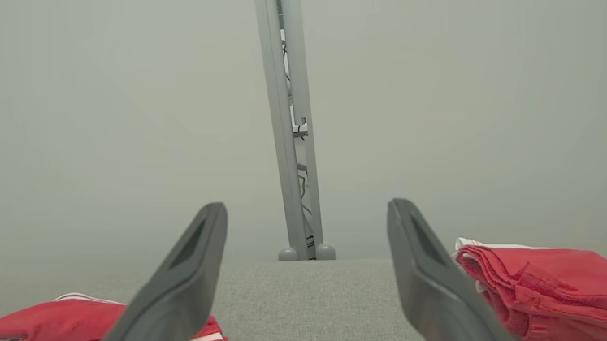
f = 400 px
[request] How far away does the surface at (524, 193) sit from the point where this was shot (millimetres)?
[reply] 733 mm
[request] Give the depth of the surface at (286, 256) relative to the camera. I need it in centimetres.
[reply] 80.9 cm
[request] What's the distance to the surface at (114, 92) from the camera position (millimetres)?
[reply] 739 mm
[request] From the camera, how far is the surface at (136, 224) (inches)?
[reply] 32.4 in
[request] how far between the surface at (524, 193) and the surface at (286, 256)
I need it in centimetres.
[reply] 46.1 cm
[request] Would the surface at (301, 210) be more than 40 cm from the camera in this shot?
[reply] yes
